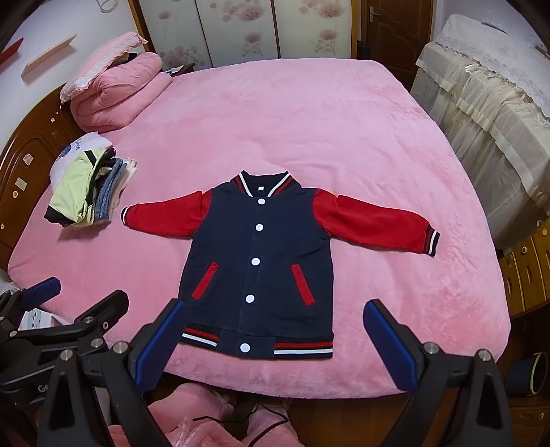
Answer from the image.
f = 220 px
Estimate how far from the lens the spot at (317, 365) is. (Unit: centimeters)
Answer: 34.0 centimeters
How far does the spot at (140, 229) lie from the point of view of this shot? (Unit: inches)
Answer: 21.6 inches
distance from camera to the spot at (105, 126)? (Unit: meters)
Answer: 0.997 meters
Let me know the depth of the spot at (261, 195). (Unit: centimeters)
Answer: 53.9 centimeters
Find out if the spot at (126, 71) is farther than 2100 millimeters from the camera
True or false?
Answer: False
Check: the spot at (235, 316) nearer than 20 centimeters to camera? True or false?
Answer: False
